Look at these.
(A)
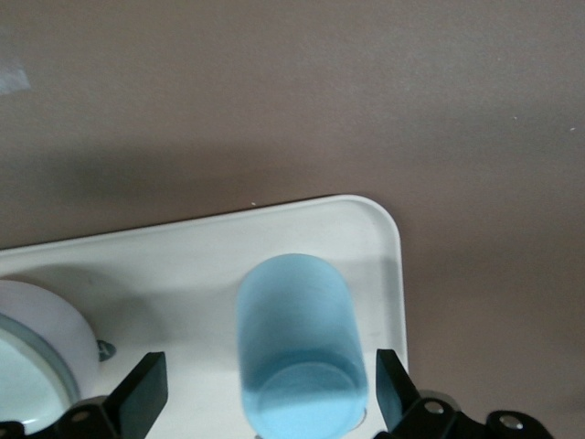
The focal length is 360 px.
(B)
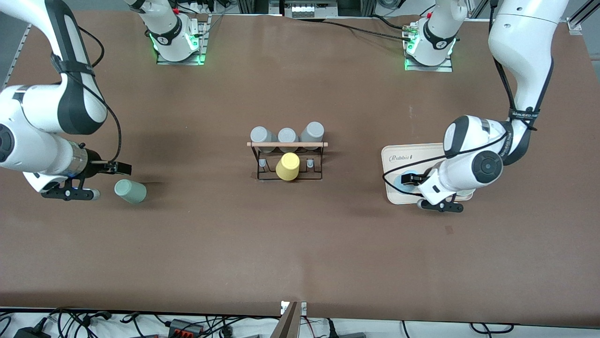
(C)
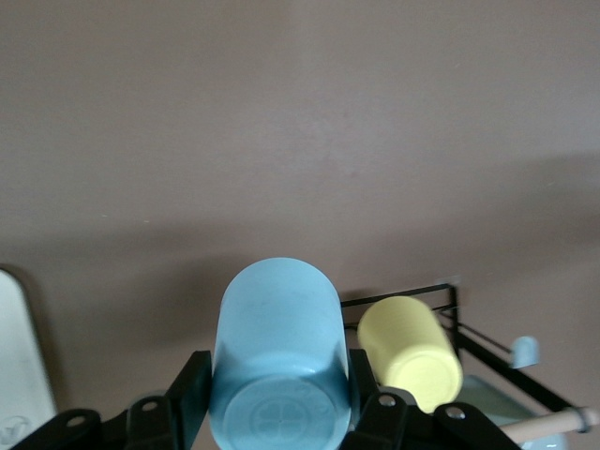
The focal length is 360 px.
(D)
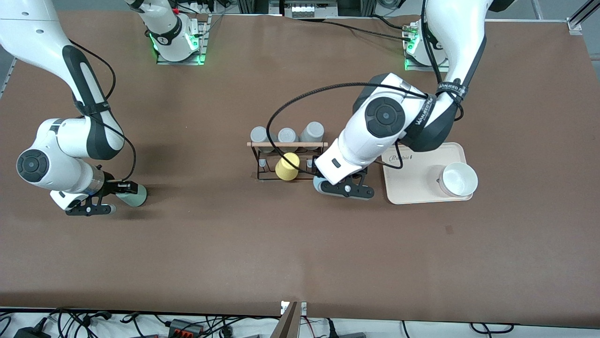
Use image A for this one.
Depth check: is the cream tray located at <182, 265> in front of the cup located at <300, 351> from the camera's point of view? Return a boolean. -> False
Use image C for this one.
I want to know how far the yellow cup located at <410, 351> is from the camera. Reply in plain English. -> It's roughly 0.272 metres from the lens.
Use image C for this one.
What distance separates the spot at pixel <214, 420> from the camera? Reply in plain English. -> Maybe 0.135 metres.
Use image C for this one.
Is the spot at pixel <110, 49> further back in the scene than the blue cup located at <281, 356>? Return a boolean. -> True
